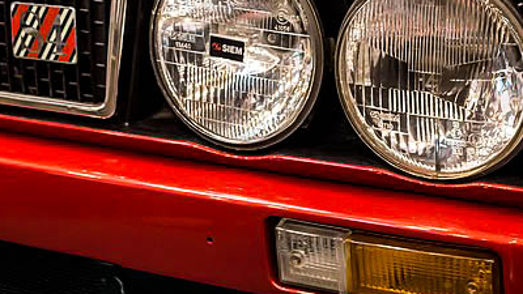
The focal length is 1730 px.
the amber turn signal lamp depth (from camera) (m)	1.17
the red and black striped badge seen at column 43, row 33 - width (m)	0.05
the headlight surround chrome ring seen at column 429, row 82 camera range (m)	1.18
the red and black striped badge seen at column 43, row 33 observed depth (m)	1.33
